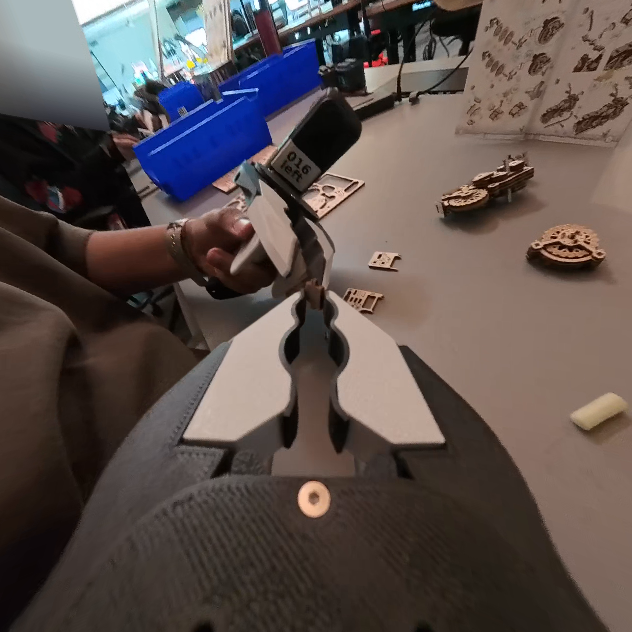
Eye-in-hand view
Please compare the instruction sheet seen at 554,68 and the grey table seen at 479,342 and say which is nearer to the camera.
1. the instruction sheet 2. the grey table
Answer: 2. the grey table
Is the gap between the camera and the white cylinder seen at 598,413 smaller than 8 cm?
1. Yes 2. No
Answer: 2. No
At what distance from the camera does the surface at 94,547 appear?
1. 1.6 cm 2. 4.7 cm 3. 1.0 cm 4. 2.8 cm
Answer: 2. 4.7 cm
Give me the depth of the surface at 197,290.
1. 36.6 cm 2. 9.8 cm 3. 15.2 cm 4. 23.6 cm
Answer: 1. 36.6 cm
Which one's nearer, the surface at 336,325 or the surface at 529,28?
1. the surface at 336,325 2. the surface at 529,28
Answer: 1. the surface at 336,325
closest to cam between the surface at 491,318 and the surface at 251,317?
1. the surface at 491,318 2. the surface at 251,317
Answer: 1. the surface at 491,318
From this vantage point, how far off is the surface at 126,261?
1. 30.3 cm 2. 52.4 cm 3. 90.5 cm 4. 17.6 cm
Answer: 1. 30.3 cm
